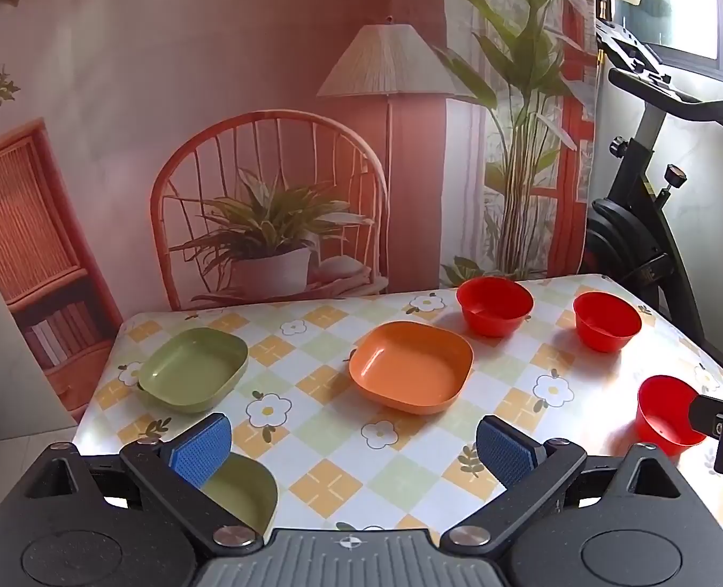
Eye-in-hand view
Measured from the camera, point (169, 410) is 48.2cm away.
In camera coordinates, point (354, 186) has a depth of 68.9cm.
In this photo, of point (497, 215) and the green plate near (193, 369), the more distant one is point (497, 215).
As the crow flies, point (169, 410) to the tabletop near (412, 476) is 33.0cm.
